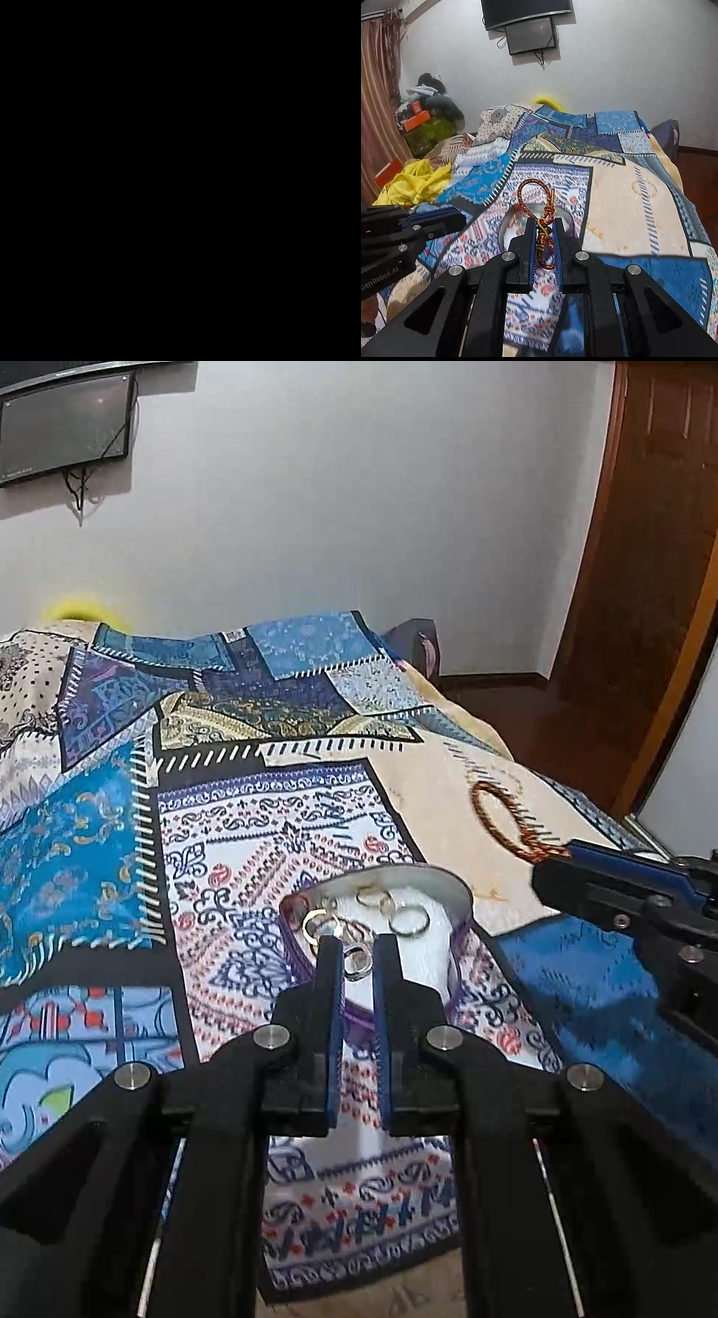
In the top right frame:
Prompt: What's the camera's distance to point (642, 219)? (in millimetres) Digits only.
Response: 218

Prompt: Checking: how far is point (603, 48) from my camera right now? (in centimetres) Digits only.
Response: 98.8

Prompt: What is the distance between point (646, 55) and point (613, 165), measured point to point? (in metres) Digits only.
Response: 1.345

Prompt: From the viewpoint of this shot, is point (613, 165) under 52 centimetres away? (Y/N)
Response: Y

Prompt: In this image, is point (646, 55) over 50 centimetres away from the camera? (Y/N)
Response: Y

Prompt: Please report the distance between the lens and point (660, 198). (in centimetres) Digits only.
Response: 24.4

